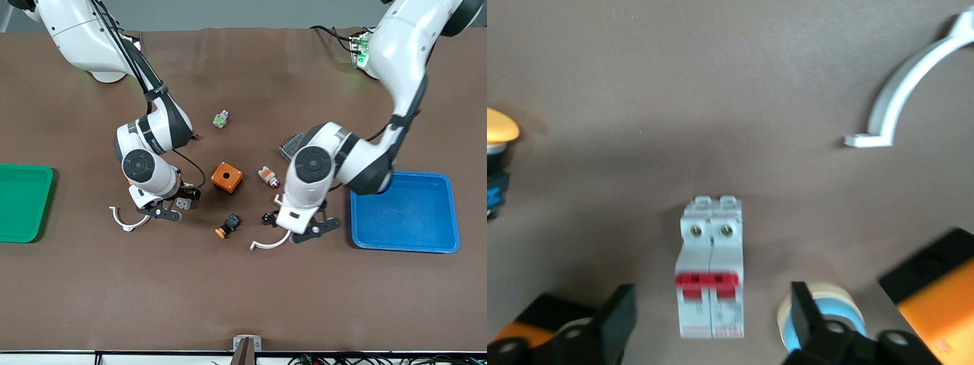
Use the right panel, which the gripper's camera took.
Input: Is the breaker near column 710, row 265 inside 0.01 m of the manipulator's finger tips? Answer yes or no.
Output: No.
